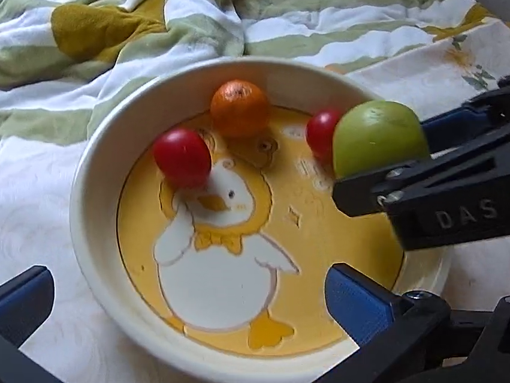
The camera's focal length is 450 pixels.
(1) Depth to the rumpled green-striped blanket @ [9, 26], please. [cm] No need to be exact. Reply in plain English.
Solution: Estimated at 61 cm.
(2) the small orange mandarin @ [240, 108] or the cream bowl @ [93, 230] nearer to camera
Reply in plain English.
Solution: The cream bowl, I think.
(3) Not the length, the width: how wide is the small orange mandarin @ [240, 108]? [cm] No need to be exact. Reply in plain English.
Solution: Looks like 4 cm.
